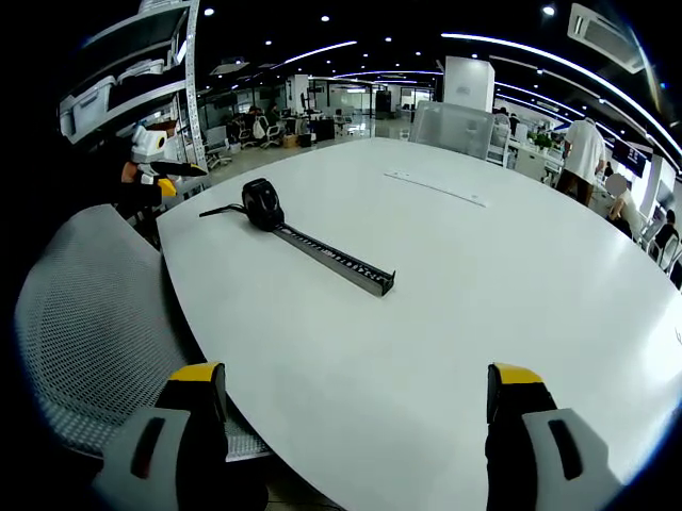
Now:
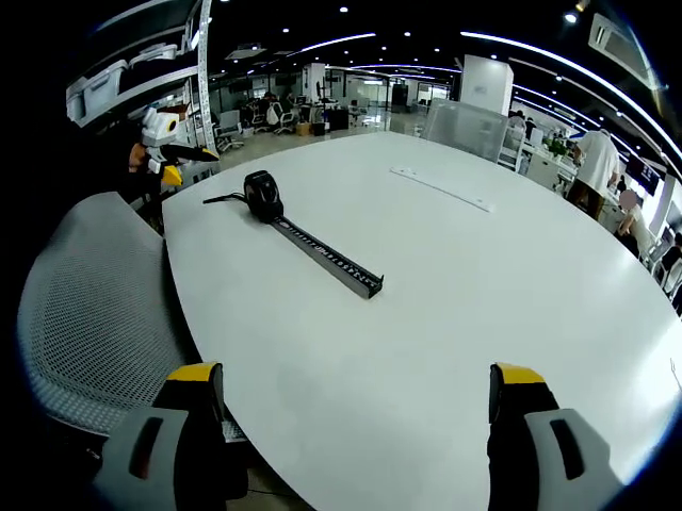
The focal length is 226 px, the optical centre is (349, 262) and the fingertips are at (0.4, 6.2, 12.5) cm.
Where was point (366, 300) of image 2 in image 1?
[379, 298]
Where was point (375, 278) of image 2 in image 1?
[387, 275]
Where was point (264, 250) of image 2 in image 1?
[267, 257]
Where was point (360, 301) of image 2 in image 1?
[373, 299]
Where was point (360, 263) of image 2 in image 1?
[369, 262]
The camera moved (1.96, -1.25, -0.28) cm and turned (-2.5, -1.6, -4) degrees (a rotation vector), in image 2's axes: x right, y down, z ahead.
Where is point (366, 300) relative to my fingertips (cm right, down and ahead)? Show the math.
In image 1: (379, 298)
Lens distortion: small
Without the rotation = (379, 298) rotated by (2.5, 1.6, 4) degrees = (383, 290)
Disparity in x = 383 - 366 = 17 px
Pixels from centre = 383 - 349 = 34 px
Depth = (focal length * move right - pixels from centre * move ahead) / disparity = (226 * 1.96 - 34 * (-0.28)) / 17 = (442.96 - (-9.52)) / 17 = 452.48 / 17 = 26.6 cm
Right of the camera = (x - centre x) * depth / focal length = (366 - 349) * 26.6 / 226 = 2.0 cm
Down from the camera = (y - centre y) * depth / focal length = (300 - 262) * 26.6 / 226 = 4.5 cm
Offset = (right, down, depth) - fingertips = (2.0, 4.5, 26.6) - (0.4, 6.2, 12.5) = (1.6, -1.7, 14.1) cm
Between the fingers? no
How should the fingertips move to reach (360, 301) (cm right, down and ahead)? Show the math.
In image 1: (373, 299)
Lens distortion: small
Without the rotation = (373, 299) rotated by (2.5, 1.6, 4) degrees = (377, 291)
Disparity in x = 377 - 360 = 17 px
Pixels from centre = 377 - 349 = 28 px
Depth = (focal length * move right - pixels from centre * move ahead) / disparity = (226 * 1.96 - 28 * (-0.28)) / 17 = (442.96 - (-7.84)) / 17 = 450.8 / 17 = 26.5 cm
Right of the camera ≈ 1.4 cm
Down from the camera ≈ 4.7 cm
Offset = (right, down, depth) - fingertips = (1.4, 4.7, 26.5) - (0.4, 6.2, 12.5) = (1.0, -1.5, 14.0) cm
Between the fingers? no
